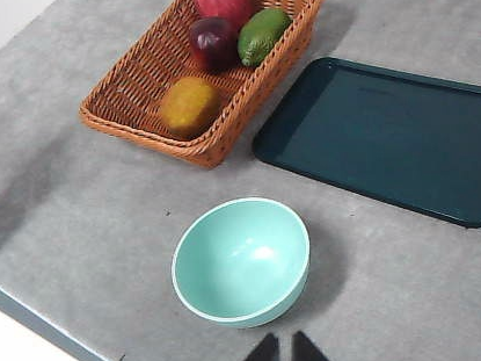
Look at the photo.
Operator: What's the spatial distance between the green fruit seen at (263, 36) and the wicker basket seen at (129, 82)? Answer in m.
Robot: 0.171 metres
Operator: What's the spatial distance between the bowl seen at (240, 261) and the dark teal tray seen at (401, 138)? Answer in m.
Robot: 0.208 metres
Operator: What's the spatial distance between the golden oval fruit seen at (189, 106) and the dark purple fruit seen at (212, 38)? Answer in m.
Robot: 0.098 metres
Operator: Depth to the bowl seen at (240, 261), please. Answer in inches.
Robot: 19.0 inches
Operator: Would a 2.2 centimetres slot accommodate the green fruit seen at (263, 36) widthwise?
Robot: no
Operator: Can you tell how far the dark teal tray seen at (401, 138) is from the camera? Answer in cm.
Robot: 53.3 centimetres
